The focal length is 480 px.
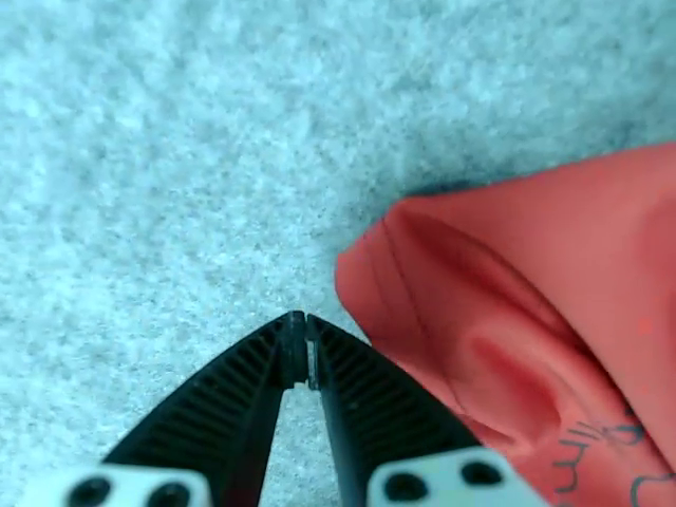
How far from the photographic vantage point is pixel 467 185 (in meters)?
0.113

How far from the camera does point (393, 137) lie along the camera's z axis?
0.353 feet

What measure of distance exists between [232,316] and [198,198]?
4.0cm

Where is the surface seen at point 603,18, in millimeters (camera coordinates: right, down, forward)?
(54, -44, 93)

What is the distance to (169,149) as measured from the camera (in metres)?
0.112

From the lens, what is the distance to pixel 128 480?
0.240 feet

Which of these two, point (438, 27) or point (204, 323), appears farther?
point (204, 323)

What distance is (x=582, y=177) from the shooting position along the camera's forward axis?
107mm

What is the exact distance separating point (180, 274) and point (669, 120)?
123mm

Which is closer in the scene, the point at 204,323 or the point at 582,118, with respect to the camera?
the point at 582,118

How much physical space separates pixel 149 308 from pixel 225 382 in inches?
2.06

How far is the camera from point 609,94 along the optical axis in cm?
10.1

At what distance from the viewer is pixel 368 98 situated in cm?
10.3

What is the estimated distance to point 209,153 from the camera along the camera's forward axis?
0.367 feet

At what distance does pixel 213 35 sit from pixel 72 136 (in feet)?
0.139

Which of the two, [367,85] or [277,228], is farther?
[277,228]

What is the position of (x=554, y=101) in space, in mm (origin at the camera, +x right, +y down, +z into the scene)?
(48, -31, 102)

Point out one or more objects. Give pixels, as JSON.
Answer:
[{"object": "sleeve", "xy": [454, 286]}]
